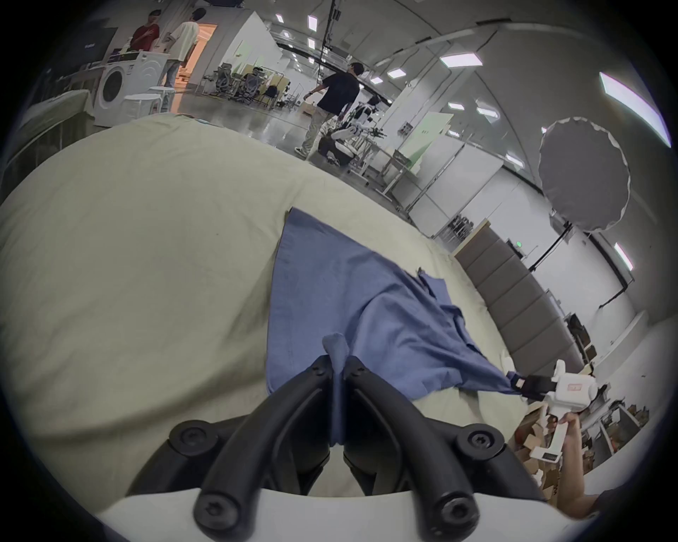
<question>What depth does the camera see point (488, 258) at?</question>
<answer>The camera sees point (488, 258) at a depth of 107.5 centimeters.</answer>
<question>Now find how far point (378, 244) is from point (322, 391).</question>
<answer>The real-world distance between point (322, 391) and point (378, 244) is approximately 56.7 centimeters.</answer>
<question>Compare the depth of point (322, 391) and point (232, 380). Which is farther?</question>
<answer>Of point (322, 391) and point (232, 380), the more remote from the camera is point (232, 380).</answer>
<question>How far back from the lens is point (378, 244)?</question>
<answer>As far as I can tell, point (378, 244) is 61.3 centimeters from the camera.</answer>
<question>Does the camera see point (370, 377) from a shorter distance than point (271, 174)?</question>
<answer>Yes.</answer>
